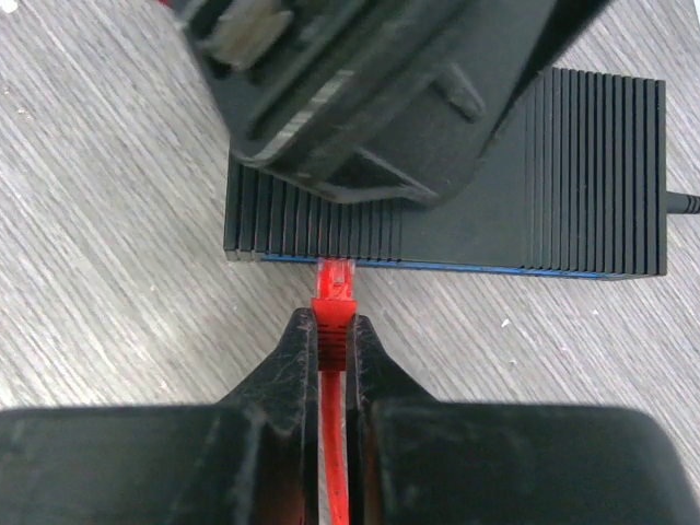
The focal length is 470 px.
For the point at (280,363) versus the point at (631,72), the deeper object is the point at (631,72).
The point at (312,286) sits 16 centimeters from the camera.
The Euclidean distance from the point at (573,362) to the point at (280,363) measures 12 centimeters.
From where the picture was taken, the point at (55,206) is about 15 centimeters away.
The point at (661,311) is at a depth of 18 centimeters.
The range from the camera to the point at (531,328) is 17 centimeters.
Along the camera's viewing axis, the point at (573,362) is 17 centimeters out.
